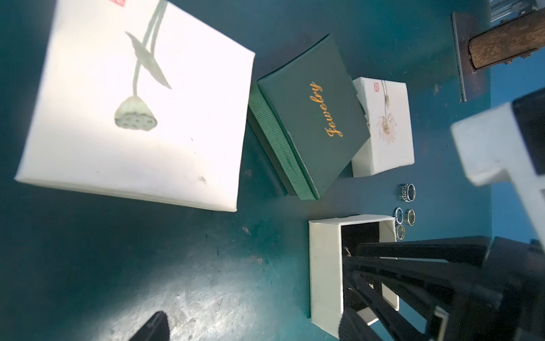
[INFO] camera depth of the lift-off lid box seen at x=324, y=264: 185 mm
[INFO] camera depth of the large white lotus-print box seen at x=145, y=107: 95 mm
[INFO] camera depth of the small white flower-print box seen at x=385, y=131: 237 mm
[INFO] camera depth of the spot at pixel x=69, y=25: 81 mm
[INFO] camera depth of the spot at pixel x=236, y=222: 158 mm
